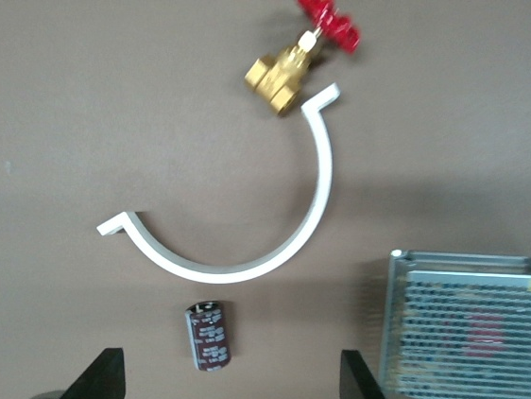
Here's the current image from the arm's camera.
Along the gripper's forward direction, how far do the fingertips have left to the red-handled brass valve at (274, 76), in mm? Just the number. 94
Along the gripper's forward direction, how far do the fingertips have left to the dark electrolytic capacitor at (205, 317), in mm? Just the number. 107
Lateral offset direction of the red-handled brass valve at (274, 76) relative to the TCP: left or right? right
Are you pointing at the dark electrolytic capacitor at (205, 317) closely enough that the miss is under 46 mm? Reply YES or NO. YES
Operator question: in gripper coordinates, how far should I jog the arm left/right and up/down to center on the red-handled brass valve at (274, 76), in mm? 23 to the right, 158 up
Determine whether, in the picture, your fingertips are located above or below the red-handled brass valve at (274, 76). below
